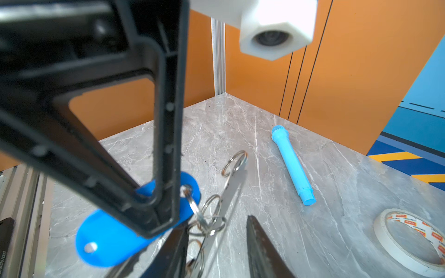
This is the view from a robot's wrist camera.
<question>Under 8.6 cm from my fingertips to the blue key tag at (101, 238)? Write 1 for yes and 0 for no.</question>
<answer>1</answer>
